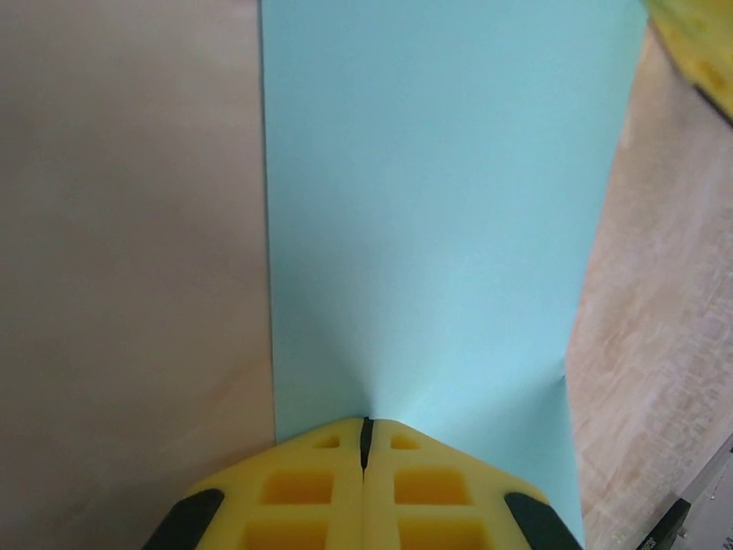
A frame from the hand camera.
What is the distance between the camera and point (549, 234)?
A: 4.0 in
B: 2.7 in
A
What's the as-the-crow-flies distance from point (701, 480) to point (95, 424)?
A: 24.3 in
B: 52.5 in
A
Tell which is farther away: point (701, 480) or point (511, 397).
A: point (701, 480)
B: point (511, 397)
A
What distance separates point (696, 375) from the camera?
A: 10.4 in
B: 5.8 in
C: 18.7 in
A
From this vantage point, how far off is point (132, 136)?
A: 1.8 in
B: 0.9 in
A
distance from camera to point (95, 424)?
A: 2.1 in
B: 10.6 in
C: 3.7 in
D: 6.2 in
A
